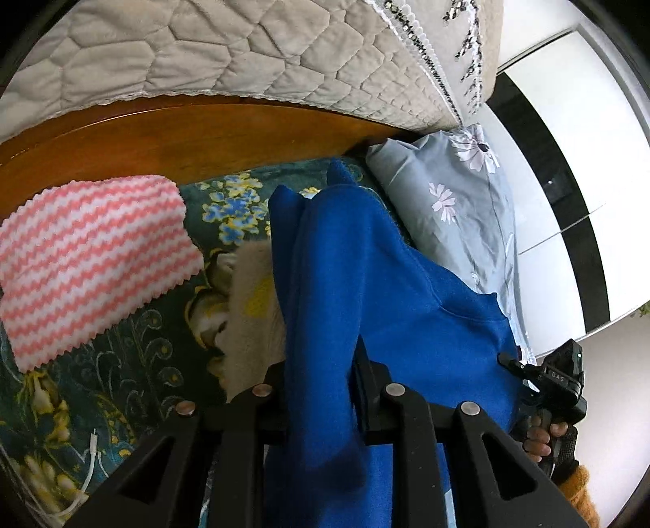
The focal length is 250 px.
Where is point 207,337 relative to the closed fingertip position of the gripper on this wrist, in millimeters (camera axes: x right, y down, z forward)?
(-109, 18, 85)

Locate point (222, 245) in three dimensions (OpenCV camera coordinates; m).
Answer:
(-0.114, -0.040, 0.265)

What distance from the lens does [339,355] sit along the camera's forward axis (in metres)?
0.085

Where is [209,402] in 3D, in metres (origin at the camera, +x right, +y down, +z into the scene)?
(-0.103, 0.110, 0.191)

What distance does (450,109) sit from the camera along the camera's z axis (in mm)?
543

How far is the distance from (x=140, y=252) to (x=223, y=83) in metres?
0.162

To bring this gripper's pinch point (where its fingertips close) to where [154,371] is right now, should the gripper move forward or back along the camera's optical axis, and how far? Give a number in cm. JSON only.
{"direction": "forward", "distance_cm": 4.0}

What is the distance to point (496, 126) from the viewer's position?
3.311 feet

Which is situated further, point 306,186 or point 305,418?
point 306,186

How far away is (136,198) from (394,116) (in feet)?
1.569

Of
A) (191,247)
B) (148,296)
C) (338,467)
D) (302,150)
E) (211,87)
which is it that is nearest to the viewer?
(338,467)

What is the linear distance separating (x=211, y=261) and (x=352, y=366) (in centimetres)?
21.2

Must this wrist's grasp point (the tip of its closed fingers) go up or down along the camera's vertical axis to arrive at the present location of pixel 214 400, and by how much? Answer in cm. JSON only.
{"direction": "down", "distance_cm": 7.3}

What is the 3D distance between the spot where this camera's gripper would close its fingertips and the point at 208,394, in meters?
0.139

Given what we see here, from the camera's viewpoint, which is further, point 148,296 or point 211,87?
point 148,296

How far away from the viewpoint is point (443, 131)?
1.768 feet

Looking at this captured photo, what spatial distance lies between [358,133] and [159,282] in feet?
1.488

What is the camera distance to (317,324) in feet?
0.281

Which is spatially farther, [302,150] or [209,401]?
[302,150]

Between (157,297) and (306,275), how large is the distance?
0.593 feet

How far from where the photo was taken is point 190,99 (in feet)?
0.483

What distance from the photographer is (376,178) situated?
570 millimetres

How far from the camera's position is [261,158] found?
0.338 m

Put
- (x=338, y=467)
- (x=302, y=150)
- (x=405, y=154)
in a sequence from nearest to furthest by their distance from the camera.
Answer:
1. (x=338, y=467)
2. (x=302, y=150)
3. (x=405, y=154)

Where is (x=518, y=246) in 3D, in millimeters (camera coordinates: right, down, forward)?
(1294, -231, 1290)

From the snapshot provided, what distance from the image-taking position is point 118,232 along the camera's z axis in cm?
16.0

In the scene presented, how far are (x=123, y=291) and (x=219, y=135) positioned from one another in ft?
0.620
